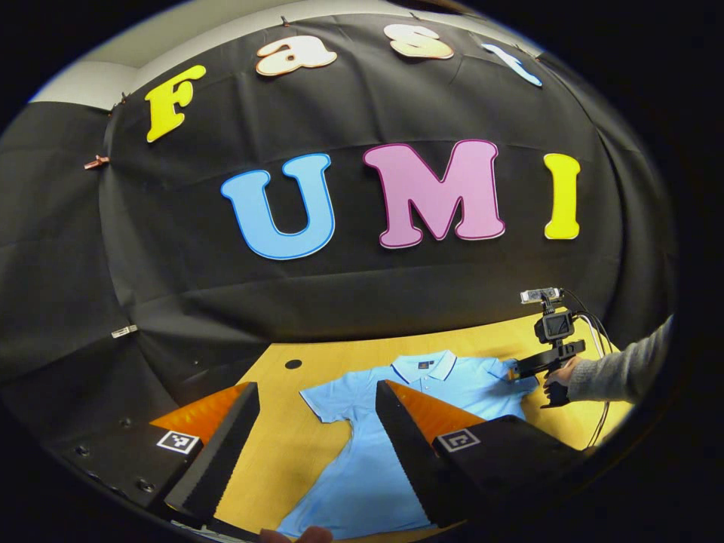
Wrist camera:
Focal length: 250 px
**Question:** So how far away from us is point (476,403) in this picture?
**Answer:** ~40.2 centimeters

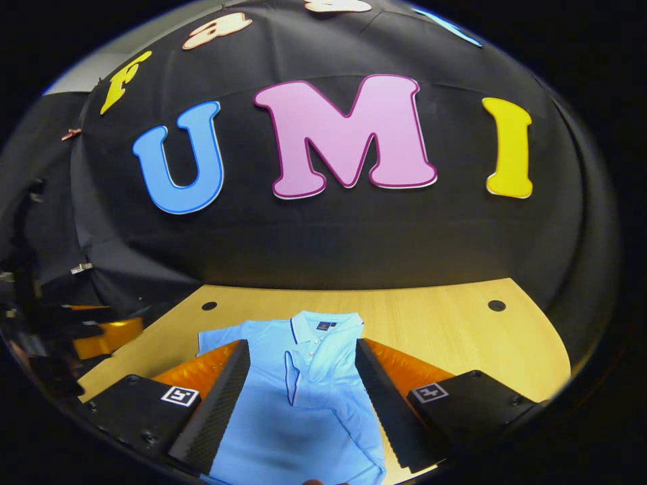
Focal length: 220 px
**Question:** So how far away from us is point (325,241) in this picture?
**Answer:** ~54.8 centimeters

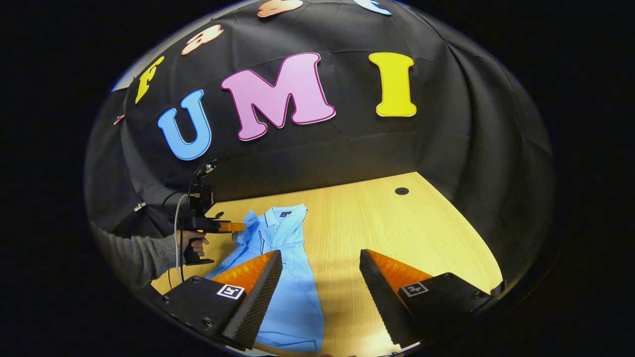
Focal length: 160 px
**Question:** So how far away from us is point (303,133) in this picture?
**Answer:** ~55.4 centimeters

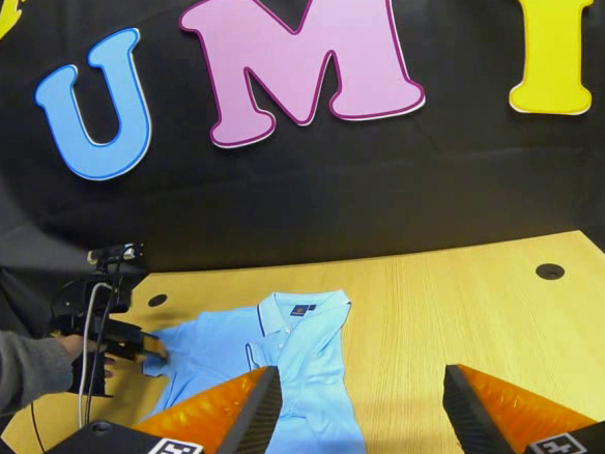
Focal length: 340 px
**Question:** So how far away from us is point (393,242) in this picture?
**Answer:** ~65.4 centimeters

